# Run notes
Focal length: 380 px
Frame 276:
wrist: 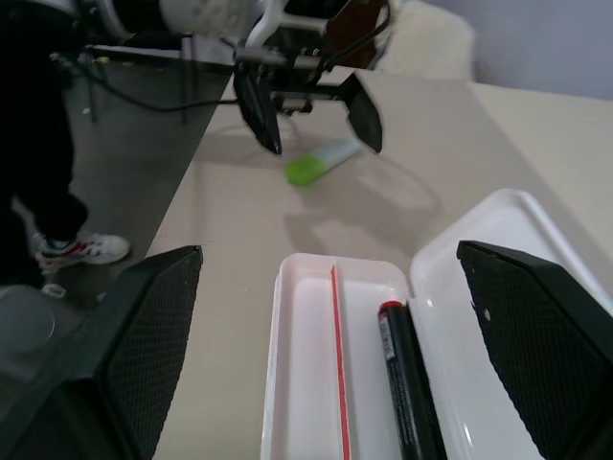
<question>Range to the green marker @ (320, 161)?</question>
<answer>15.7 inches from the camera.</answer>
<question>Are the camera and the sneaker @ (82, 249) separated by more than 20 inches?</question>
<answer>Yes.</answer>
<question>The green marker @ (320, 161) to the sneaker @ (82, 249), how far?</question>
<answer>Straight line: 41.3 inches.</answer>
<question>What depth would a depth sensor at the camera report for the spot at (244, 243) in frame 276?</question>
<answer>Its depth is about 12.1 inches.</answer>
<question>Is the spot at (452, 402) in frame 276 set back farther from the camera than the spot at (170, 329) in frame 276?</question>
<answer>Yes.</answer>
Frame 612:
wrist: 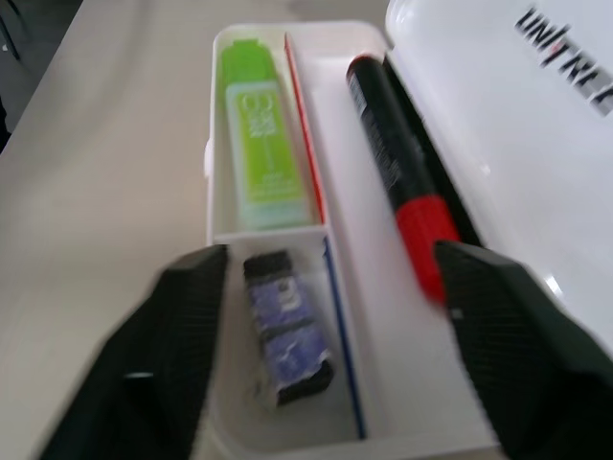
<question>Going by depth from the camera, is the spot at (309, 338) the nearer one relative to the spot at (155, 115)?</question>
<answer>Yes.</answer>
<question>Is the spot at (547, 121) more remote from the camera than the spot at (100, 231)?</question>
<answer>No.</answer>
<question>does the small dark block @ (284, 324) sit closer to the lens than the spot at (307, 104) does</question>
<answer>Yes.</answer>
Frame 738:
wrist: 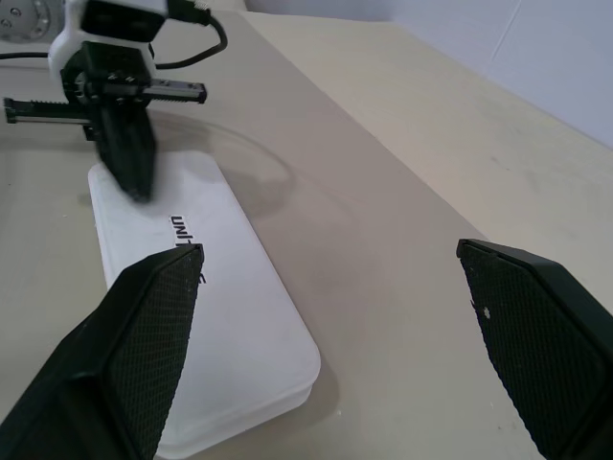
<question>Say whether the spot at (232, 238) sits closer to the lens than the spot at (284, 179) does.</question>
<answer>Yes.</answer>
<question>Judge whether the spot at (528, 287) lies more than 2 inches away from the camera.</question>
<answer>Yes.</answer>
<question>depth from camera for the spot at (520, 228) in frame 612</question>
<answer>4.9 inches.</answer>
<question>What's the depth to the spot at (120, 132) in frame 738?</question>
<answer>Estimated at 10.0 inches.</answer>
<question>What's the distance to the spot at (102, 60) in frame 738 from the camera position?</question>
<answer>Its depth is about 9.6 inches.</answer>
